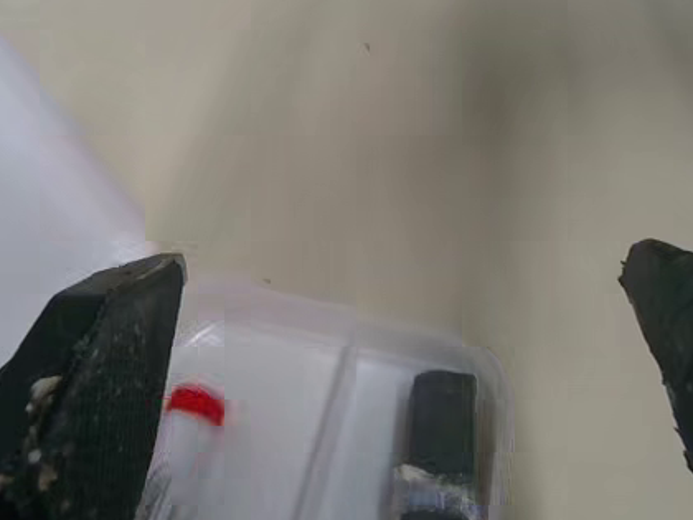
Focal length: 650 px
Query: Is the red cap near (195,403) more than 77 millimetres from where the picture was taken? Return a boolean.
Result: true
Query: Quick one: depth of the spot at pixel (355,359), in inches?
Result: 6.8 inches
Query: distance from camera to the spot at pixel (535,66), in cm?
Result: 25.1 centimetres
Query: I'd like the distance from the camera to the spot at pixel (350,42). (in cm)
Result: 25.6 centimetres
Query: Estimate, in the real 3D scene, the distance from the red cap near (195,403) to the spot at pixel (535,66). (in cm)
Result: 18.1 centimetres
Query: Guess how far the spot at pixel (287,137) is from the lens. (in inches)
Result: 8.7 inches
